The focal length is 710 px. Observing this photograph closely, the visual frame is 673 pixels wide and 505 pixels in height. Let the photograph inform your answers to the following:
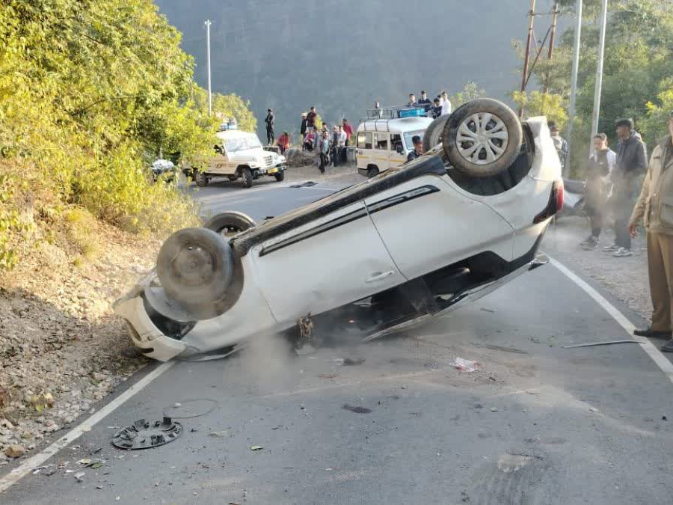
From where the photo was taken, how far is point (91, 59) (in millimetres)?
10936

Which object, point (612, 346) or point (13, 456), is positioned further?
point (612, 346)

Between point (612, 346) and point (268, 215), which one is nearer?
point (612, 346)

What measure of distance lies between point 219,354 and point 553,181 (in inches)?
132

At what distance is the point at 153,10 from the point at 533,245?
9.74 m

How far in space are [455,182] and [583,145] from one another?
21.0m

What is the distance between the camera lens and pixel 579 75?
136 feet

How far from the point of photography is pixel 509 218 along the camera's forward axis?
6059mm

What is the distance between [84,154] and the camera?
35.1ft

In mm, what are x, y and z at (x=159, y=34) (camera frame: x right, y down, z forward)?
(-3254, -4023, 13250)

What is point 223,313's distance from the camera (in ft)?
20.6

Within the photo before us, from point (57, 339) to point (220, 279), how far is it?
2409mm

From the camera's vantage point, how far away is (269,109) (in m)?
35.1

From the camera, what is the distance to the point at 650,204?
6565 mm

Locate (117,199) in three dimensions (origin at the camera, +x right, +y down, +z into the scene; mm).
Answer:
(-3446, -837, 11365)

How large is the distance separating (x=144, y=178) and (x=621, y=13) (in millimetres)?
40792

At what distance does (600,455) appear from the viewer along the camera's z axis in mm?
4222

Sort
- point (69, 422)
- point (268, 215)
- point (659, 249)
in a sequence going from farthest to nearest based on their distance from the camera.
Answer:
point (268, 215) > point (659, 249) > point (69, 422)

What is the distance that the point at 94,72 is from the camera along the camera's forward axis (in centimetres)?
1106

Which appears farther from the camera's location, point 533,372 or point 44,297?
point 44,297

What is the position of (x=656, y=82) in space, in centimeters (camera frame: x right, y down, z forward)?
(1170, -620, 2565)

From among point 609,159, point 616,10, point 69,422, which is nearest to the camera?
point 69,422

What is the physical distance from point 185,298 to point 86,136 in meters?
5.43
